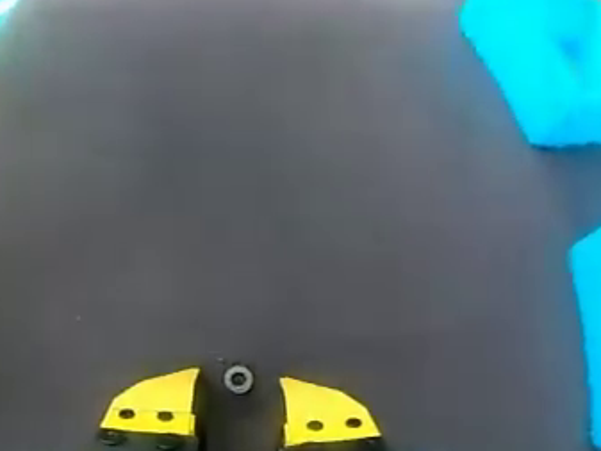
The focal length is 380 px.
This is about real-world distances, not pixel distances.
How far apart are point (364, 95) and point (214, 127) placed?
0.076 metres

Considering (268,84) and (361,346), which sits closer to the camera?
(361,346)

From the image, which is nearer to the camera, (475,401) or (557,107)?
(475,401)

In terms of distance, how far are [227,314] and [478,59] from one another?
0.695 feet

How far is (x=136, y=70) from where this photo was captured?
169mm

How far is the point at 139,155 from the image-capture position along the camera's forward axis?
15.1 centimetres

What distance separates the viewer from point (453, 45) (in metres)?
0.210

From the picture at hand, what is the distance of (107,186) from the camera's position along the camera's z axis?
5.65 inches

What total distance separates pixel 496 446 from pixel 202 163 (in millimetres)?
175

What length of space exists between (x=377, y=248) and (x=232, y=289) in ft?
0.192

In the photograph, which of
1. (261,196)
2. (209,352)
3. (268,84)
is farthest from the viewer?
(268,84)

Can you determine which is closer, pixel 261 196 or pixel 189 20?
pixel 261 196

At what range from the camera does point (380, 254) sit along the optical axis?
14.8cm

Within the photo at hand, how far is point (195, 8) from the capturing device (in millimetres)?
193

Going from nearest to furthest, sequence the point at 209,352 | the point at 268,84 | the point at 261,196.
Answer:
the point at 209,352 → the point at 261,196 → the point at 268,84

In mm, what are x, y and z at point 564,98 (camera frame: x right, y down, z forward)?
(138, -60, 151)

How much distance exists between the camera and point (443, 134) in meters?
0.177

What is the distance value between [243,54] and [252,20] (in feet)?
0.102

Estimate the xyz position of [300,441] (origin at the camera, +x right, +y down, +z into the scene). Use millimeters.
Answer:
(1, 49, 77)

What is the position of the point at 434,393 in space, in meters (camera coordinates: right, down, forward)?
(0.053, 0.064, 0.130)

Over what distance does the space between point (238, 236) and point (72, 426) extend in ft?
0.324

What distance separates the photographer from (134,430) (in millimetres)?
71

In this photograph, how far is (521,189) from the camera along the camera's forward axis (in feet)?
0.564
